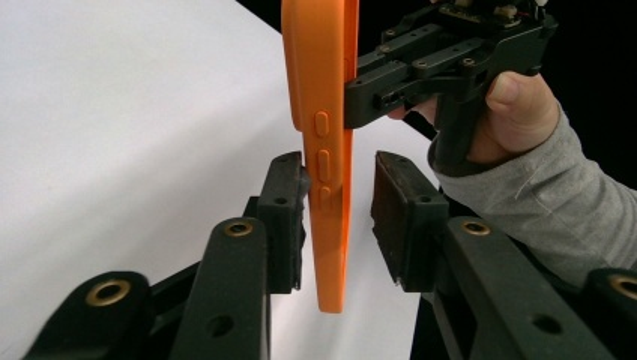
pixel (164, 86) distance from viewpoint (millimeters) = 304
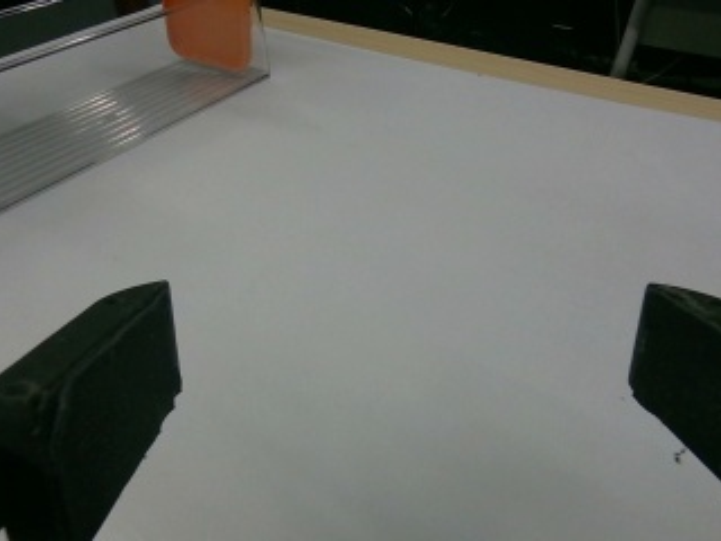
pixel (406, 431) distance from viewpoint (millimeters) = 177
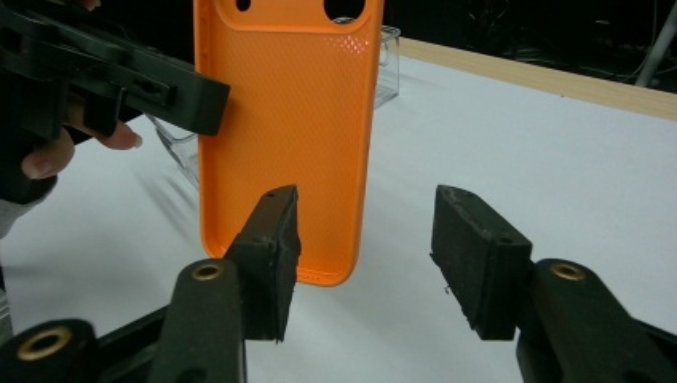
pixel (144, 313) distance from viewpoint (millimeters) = 241
